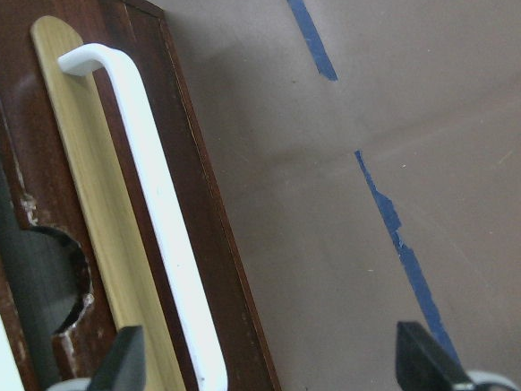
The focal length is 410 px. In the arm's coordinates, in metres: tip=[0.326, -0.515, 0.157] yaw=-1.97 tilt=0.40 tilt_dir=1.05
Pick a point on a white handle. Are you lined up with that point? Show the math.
White handle: pixel (89, 57)
Going straight down, the gripper lands at: (336, 253)
Error right in the picture ≈ -0.073 m
Error up in the picture ≈ 0.112 m
Picture right, in the arm's axes = (cos(yaw), sin(yaw)) = (cos(-1.97), sin(-1.97)) = (-0.389, -0.921)
Picture up, in the arm's axes = (-sin(yaw), cos(yaw)) = (0.921, -0.389)
Move = error right * picture right + error up * picture up = -0.073 * (-0.389, -0.921) + 0.112 * (0.921, -0.389) = (0.132, 0.024) m
Goal = tip + move = (0.326, -0.515) + (0.132, 0.024) = (0.458, -0.491) m
Distance to move = sqrt(0.132^2 + 0.024^2) = 0.134 m
Lined up (within 0.02 m)? 0.134 >= 0.02, so no
